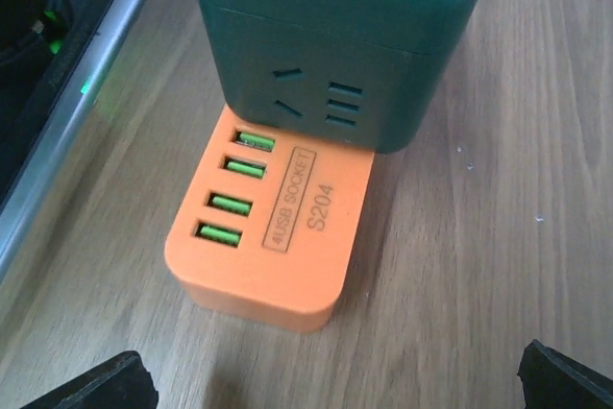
the orange socket at column 258, row 247 depth along approach from fingertips	1.0 inches
fingertip aim correction toward the dark green cube adapter at column 329, row 59	0.1 inches to the left, then 2.6 inches up
sideways move to the orange socket at column 258, row 247	0.8 inches to the left
forward distance from the jaw tips along the gripper's pointing direction to the dark green cube adapter at column 329, row 59	1.0 inches
up-down alignment to the orange socket at column 258, row 247, tool frame	0.8 inches up
